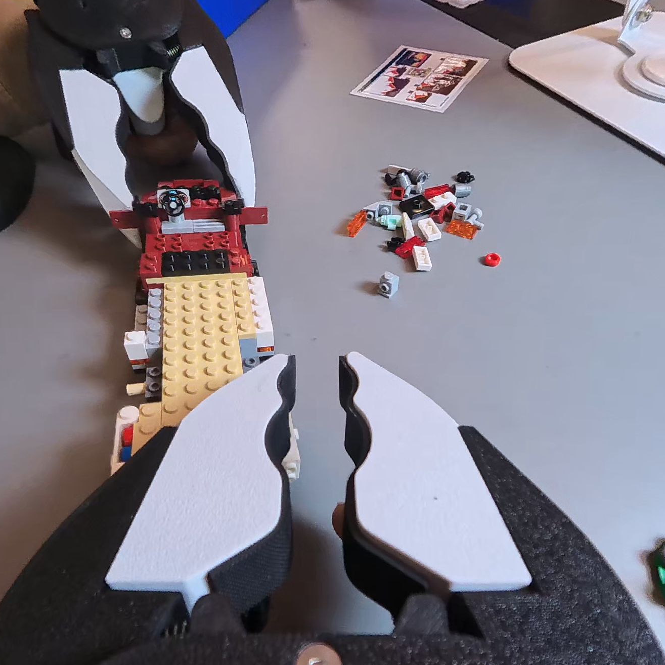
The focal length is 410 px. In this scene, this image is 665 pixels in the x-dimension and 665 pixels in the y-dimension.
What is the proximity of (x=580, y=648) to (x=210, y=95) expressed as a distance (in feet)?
0.920

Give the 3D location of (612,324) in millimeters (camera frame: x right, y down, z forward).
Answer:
(137, -1, 207)

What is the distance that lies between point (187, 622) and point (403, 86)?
412 millimetres

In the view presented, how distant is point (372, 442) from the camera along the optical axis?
88mm

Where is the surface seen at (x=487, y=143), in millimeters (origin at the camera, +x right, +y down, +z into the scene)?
(109, -128, 314)

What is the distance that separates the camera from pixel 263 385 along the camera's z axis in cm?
10.7

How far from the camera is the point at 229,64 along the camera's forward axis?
0.254 meters

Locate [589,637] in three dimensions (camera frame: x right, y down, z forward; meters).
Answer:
(0.035, 0.043, 0.052)

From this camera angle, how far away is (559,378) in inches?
7.46

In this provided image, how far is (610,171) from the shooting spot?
28.4 centimetres

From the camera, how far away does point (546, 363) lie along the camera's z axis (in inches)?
7.68

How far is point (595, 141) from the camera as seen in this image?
30.7 centimetres

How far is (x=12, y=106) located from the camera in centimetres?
31.9

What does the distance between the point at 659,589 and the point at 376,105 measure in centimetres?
36.0

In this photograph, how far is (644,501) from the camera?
0.500 feet
